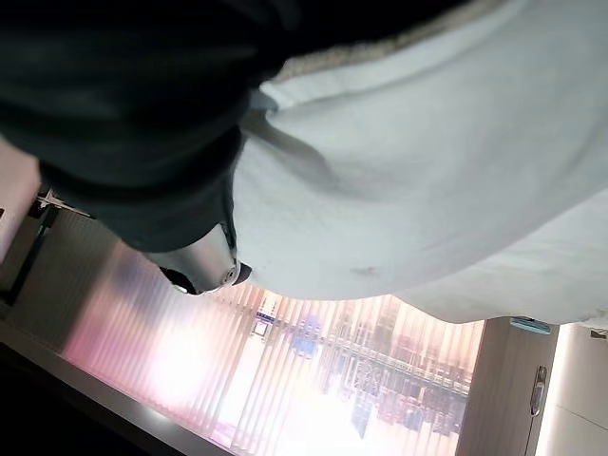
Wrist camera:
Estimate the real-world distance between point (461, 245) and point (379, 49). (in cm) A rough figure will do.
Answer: ~11 centimetres
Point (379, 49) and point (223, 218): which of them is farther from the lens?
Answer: point (223, 218)
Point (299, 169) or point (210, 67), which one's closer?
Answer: point (210, 67)
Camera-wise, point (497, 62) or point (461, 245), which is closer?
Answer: point (497, 62)
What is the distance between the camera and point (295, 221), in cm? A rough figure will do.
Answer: ~14 centimetres
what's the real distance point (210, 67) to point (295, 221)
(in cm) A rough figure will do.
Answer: ~7 centimetres
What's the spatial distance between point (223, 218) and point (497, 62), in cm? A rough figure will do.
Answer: ~11 centimetres
